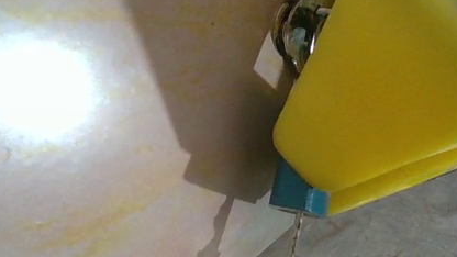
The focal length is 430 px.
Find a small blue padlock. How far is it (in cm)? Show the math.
Pixel: (299, 202)
Edge pixels: (273, 182), (329, 196)
Size in pixels = √((329 − 273)² + (196 − 182)²) = 58 px
Actual size ≈ 1.1 cm
Depth = focal length × actual size / size in pixels = 430 × 1.1 / 58 = 8.2 cm
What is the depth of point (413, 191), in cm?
35.4
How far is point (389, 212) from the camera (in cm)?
32.6
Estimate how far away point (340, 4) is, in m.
0.066
